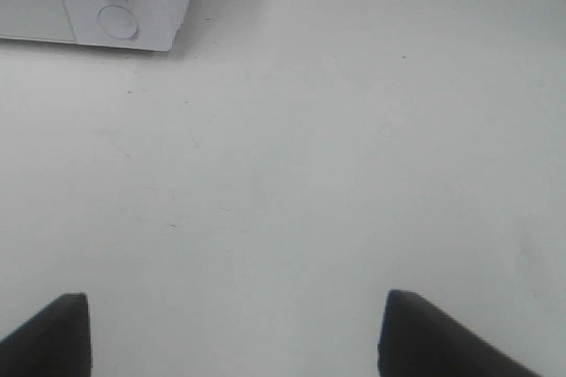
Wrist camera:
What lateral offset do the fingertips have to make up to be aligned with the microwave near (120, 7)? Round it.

4 inches left

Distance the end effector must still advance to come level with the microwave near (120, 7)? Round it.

About 15 inches

